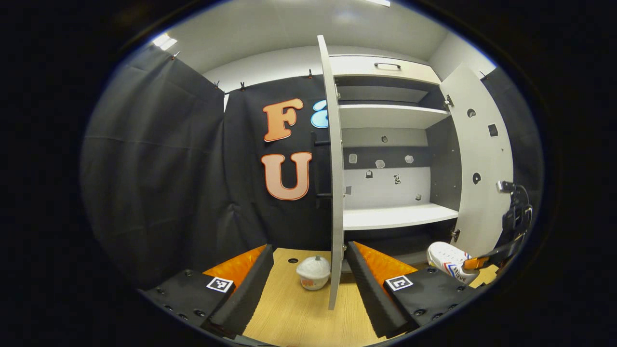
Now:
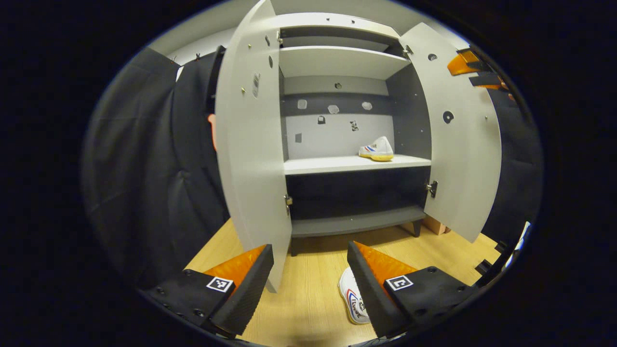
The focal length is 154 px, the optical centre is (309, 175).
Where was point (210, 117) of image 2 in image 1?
[263, 158]
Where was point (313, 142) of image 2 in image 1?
[361, 194]
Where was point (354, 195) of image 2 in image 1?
[391, 240]
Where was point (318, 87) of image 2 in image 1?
[368, 142]
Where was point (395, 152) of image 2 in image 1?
[430, 202]
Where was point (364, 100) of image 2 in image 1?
[407, 153]
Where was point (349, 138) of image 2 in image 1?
[392, 191]
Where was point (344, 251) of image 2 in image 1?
hidden
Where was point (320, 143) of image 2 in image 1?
[368, 195]
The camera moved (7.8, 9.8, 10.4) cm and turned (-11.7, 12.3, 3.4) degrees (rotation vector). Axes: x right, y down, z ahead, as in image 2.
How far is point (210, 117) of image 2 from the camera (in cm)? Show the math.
In image 1: (263, 158)
Lens distortion: too large to triangulate
Estimated depth ≈ 67.9 cm
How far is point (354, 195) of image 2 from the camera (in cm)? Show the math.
In image 1: (391, 240)
Lens distortion: too large to triangulate
Estimated depth ≈ 63.1 cm
